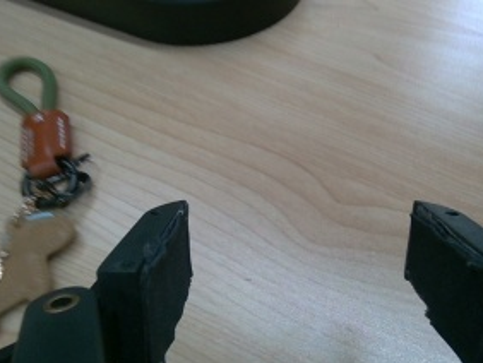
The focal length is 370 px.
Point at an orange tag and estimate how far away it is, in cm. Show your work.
Position in the image: (47, 142)
Edges: (21, 144), (71, 144)
Apparent size = 71 - 21 = 50 px
True size ~ 2.6 cm
Depth = focal length * true size / apparent size = 370 * 2.6 / 50 = 19.2 cm
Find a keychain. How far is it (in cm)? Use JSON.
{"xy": [9, 279], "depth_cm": 16.0}
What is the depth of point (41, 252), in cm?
16.4
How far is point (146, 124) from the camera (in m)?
0.210
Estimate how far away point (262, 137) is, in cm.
20.2
